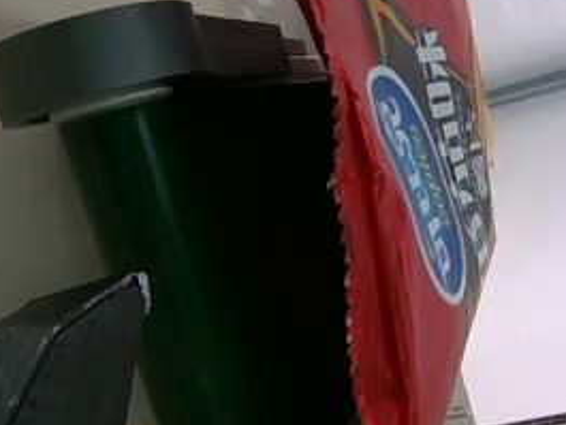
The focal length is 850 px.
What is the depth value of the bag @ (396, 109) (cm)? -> 14.7 centimetres
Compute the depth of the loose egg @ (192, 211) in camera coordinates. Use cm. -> not found
